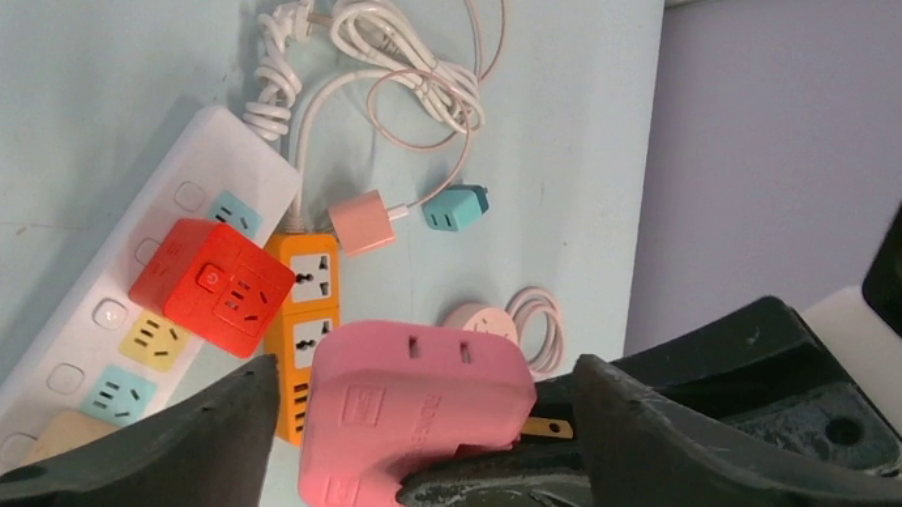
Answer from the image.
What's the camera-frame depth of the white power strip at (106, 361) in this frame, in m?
0.325m
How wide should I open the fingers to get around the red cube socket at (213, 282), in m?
0.075m
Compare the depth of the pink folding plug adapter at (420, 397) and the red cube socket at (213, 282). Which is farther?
The red cube socket
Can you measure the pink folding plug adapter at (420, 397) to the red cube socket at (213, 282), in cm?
20.8cm
